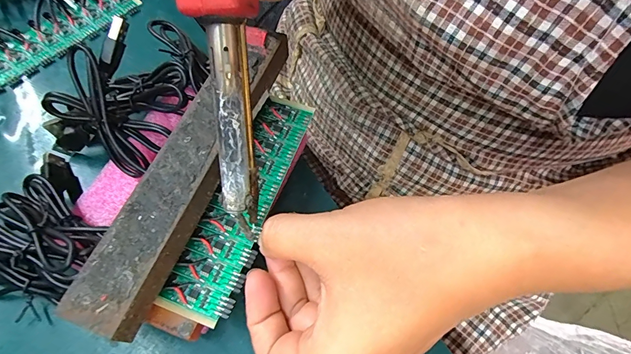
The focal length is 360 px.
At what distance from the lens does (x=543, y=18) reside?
15.5 centimetres

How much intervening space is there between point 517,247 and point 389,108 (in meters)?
0.171

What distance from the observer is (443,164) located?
0.285m

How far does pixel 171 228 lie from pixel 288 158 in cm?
7.9

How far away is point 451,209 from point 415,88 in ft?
0.481

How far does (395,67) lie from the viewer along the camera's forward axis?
25.9 centimetres

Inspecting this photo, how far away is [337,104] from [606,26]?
0.183 metres

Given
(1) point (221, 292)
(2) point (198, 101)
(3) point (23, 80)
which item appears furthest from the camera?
(3) point (23, 80)

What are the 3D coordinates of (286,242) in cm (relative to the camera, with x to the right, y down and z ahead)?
(-1.3, 2.9, 15.8)

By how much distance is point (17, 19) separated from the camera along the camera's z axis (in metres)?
0.304

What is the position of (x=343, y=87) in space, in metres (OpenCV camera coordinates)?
(0.022, -0.072, 0.291)

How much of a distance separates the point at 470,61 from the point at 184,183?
0.530ft

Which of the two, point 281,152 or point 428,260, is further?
point 281,152

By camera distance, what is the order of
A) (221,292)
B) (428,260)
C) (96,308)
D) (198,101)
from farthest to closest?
(198,101), (221,292), (96,308), (428,260)

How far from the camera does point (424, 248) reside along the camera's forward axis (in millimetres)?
129

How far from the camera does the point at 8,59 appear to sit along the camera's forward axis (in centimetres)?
28.1

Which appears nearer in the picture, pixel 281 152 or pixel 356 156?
pixel 281 152

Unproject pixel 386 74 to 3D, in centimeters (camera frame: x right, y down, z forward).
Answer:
(5.3, -7.7, 27.0)

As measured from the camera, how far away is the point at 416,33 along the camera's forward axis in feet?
0.661

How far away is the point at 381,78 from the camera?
275 mm

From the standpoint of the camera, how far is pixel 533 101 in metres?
0.188

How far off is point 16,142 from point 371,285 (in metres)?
0.267

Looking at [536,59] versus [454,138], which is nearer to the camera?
[536,59]
